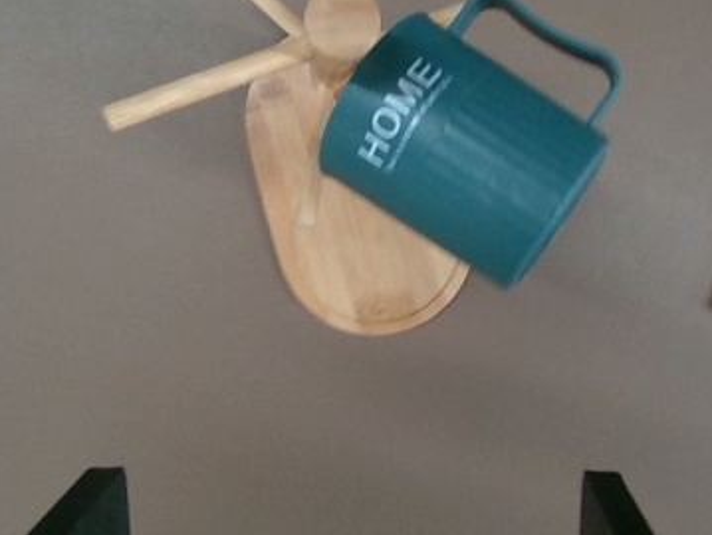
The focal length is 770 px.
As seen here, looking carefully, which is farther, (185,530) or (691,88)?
(185,530)

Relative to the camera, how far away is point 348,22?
24.4 cm

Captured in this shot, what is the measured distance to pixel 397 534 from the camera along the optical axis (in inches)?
23.25

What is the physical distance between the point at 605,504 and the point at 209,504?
1.593 ft

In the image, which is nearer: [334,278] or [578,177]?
[578,177]

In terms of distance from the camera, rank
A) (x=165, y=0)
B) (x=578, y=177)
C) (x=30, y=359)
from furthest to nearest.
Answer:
(x=30, y=359)
(x=165, y=0)
(x=578, y=177)

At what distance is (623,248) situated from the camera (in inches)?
22.04

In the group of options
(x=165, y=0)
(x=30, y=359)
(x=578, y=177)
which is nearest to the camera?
(x=578, y=177)

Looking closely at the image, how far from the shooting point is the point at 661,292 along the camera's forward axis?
1.863 ft

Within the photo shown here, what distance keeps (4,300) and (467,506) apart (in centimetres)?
36.5

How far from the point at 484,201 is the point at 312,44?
0.092 meters

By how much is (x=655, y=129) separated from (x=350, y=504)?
1.173ft

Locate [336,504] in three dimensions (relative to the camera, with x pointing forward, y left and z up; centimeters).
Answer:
(58.4, 1.4, -17.6)

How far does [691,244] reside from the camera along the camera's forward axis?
0.562 m

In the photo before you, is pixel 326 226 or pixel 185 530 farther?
pixel 185 530

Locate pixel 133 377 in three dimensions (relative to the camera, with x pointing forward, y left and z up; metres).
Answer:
(0.557, 0.156, -0.077)

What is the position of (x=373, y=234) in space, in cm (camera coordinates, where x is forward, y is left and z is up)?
(53.8, -1.3, 2.3)

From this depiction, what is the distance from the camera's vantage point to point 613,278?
0.564 metres

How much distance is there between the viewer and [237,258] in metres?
0.545

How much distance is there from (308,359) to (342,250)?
8.5cm

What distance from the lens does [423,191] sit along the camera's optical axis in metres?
0.302

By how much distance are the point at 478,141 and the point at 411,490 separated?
36.6 cm

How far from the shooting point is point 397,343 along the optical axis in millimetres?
563
